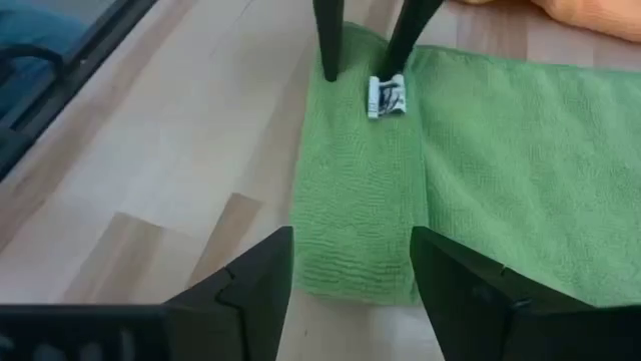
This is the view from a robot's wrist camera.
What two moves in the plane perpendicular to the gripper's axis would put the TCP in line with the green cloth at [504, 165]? 3.4 inches to the right and 0.1 inches up
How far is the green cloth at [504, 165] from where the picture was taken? about 6.7 inches
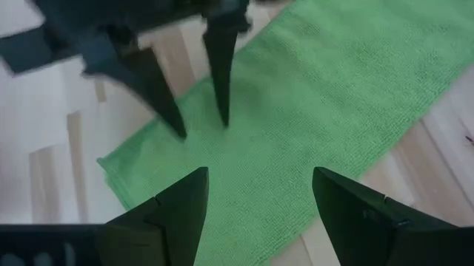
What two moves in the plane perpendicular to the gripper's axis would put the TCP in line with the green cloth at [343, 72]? 3.1 inches to the right and 1.3 inches up
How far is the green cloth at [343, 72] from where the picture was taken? about 8.1 inches
